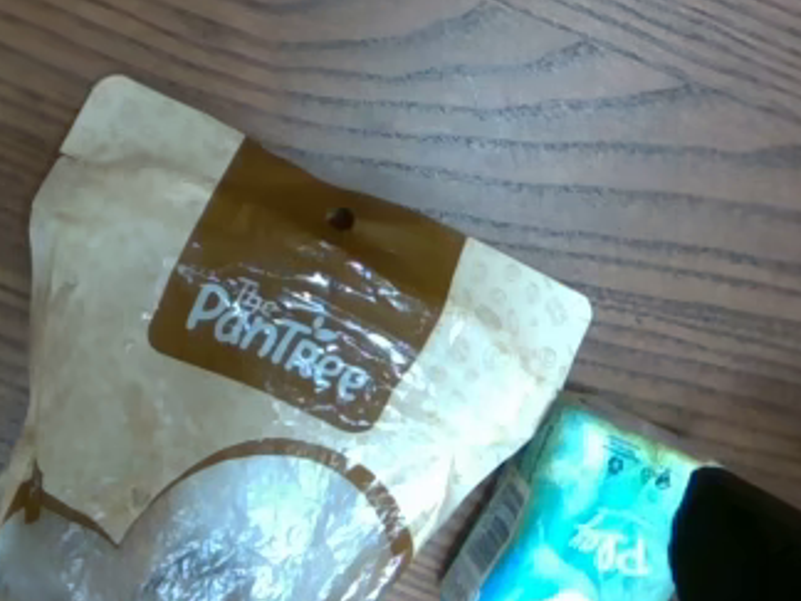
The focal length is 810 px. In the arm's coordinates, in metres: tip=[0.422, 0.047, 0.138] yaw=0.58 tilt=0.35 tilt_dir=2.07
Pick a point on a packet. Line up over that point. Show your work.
Packet: at (300, 354)
Spot straight below the gripper: (268, 301)
Offset right in the image: about 0.008 m
Offset up in the image: about -0.015 m
Image right, in the arm's axes = (cos(yaw), sin(yaw)) = (cos(0.58), sin(0.58)) = (0.836, 0.548)
Image up, in the arm's axes = (-sin(yaw), cos(yaw)) = (-0.548, 0.836)
Move = offset right * image right + offset up * image up = 0.008 * (0.836, 0.548) + (-0.015) * (-0.548, 0.836) = (0.015, -0.008) m
Target = tip + move = (0.422, 0.047) + (0.015, -0.008) = (0.437, 0.039) m
Distance to move = sqrt(0.015^2 + (-0.008)^2) = 0.017 m
Lined up to begin with (within 0.02 m)? 0.017 < 0.02, so yes
